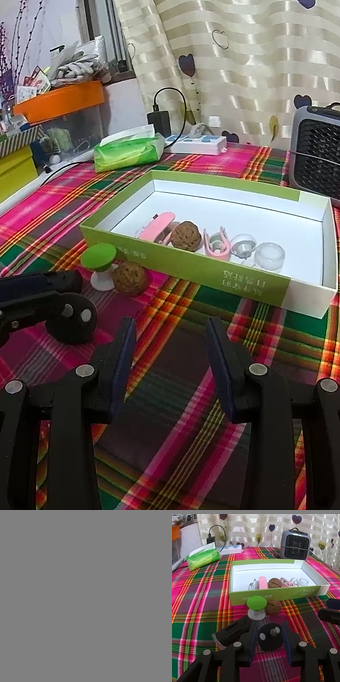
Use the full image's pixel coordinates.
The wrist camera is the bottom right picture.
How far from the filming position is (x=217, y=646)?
5.52 inches

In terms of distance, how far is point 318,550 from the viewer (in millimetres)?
586

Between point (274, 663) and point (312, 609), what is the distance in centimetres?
14.0

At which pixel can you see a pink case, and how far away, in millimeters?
(263, 583), 220 millimeters

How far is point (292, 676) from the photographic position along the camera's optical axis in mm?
104

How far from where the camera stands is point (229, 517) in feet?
1.322

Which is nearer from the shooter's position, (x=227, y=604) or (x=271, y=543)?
(x=227, y=604)

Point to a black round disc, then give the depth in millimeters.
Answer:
(270, 639), 133 millimeters

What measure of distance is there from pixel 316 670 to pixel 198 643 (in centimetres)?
16.8

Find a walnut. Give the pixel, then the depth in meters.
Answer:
[273,606], 0.175 meters

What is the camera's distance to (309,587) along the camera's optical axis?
0.656 feet

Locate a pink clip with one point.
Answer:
(286, 582)

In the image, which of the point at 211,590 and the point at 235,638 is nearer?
the point at 235,638

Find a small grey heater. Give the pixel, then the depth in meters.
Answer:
[294,544], 0.330 meters

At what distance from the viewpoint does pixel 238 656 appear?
0.227ft

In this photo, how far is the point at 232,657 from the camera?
0.208 ft

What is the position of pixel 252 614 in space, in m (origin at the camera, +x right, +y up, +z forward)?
(-0.007, -0.029, 0.181)

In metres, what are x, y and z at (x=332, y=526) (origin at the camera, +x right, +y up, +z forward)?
(0.529, 0.528, 0.453)

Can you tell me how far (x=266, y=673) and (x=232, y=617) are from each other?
11.2 cm

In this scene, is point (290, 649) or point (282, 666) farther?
point (282, 666)

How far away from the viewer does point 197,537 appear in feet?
1.509

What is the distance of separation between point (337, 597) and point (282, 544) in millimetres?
270

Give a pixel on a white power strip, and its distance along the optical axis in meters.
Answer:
[231,549], 0.430 meters
